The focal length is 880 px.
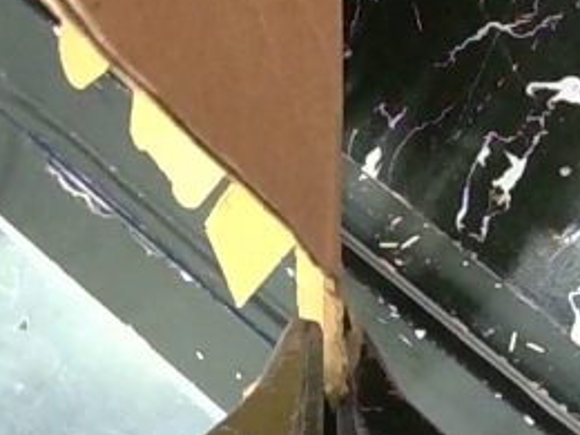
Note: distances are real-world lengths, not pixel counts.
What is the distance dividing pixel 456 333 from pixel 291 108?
0.29 metres

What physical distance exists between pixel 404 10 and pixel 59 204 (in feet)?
0.71

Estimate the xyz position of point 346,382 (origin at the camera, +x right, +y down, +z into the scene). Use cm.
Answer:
(0.7, 2.1, 10.9)

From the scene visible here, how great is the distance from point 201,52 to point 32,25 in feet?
1.16

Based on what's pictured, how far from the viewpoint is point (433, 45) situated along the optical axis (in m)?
0.32

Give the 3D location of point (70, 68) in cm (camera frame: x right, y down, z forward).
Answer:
(-10.1, -6.9, 40.9)

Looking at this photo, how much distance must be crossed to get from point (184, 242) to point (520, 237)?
6.42 inches

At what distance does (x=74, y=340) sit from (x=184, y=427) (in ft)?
0.26

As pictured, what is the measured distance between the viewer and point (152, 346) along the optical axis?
454mm

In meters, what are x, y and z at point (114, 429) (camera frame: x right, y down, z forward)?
(-0.099, 0.120, 0.500)

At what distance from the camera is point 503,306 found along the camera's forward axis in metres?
0.35

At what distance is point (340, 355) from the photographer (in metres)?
0.12

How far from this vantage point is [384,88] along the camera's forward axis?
33.3 centimetres

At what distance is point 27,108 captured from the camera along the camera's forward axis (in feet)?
1.43

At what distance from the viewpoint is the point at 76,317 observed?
0.48 m

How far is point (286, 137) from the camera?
0.10m

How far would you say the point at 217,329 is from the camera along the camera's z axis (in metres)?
0.42

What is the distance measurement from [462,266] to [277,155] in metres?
0.27
